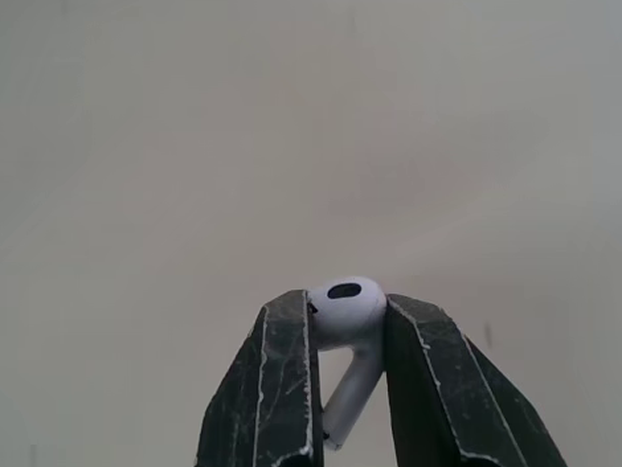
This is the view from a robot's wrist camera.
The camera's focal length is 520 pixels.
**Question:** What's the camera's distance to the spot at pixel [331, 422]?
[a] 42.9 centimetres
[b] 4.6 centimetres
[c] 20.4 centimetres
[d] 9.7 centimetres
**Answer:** [d]

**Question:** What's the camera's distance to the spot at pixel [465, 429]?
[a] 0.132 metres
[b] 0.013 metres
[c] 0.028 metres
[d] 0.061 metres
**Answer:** [d]

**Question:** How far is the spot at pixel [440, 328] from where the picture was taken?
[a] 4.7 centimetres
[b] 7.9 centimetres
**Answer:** [b]

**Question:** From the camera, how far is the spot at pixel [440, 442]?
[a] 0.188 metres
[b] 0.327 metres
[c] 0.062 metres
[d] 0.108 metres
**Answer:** [c]

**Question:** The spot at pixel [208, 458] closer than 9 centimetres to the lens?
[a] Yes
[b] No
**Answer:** [a]

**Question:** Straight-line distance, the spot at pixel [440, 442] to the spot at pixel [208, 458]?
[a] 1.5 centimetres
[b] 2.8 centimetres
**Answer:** [b]

